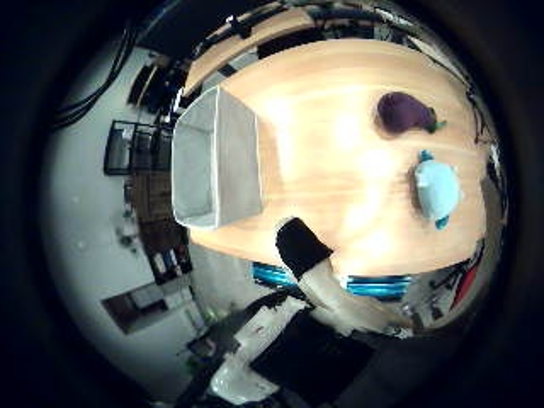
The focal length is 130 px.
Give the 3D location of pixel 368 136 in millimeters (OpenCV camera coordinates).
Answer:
(227, -147, 228)

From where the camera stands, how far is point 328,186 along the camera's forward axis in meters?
0.285

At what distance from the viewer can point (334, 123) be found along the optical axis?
0.262 metres

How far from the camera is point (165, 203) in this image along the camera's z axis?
1776 mm

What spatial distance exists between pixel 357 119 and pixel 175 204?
0.561 metres

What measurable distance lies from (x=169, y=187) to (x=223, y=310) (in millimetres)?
2529

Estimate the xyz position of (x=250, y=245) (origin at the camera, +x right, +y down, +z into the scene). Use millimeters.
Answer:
(-63, 151, 413)

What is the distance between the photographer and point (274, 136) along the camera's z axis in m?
0.341

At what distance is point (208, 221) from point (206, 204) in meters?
0.164

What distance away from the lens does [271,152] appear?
0.350 meters

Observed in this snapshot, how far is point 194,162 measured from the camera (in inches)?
16.08

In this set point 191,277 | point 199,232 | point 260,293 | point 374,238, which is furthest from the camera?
point 191,277

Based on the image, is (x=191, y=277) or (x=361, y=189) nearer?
(x=361, y=189)

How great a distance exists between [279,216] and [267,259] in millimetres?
150

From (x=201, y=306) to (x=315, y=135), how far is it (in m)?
4.147

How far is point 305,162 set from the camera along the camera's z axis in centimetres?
30.7

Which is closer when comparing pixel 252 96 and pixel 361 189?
pixel 361 189

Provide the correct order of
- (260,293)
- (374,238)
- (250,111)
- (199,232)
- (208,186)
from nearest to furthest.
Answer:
(374,238), (250,111), (208,186), (199,232), (260,293)

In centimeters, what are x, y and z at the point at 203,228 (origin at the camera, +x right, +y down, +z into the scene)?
(-14.9, 6.3, 26.5)

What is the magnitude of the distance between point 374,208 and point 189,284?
3413 mm

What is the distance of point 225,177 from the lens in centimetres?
25.0

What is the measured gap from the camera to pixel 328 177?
28.4 centimetres

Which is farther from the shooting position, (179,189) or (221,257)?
(221,257)
